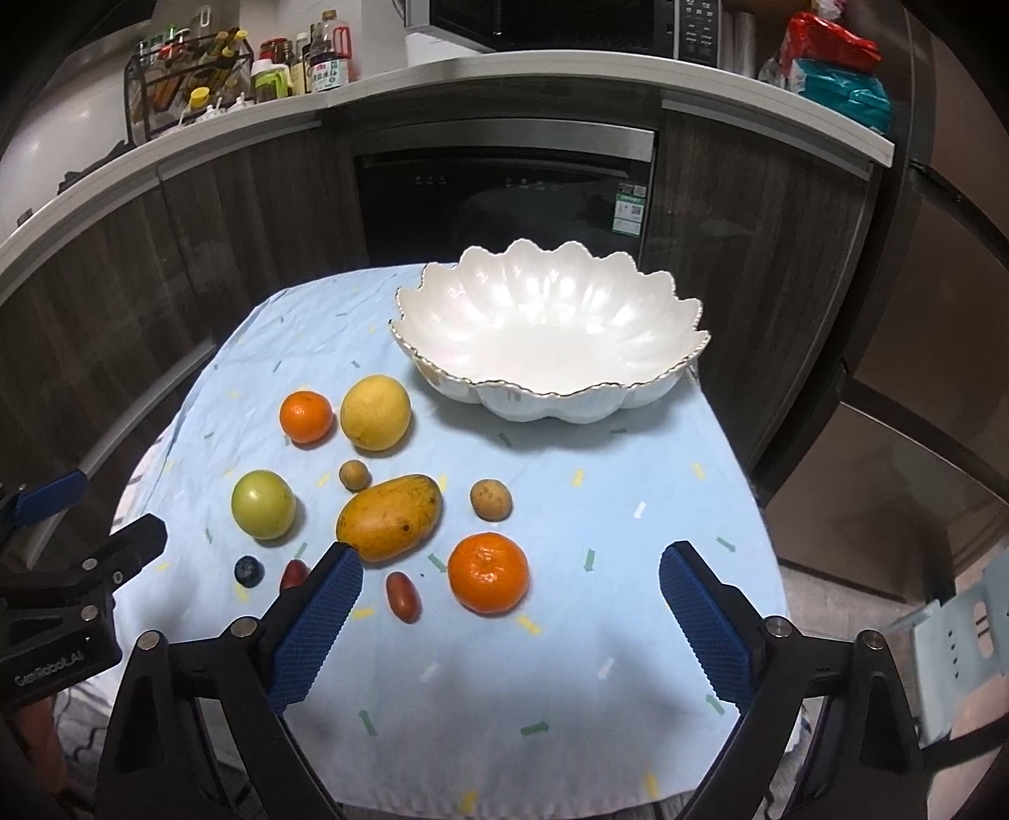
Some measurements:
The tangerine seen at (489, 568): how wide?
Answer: 4.4 cm.
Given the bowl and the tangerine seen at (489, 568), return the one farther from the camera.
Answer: The bowl.
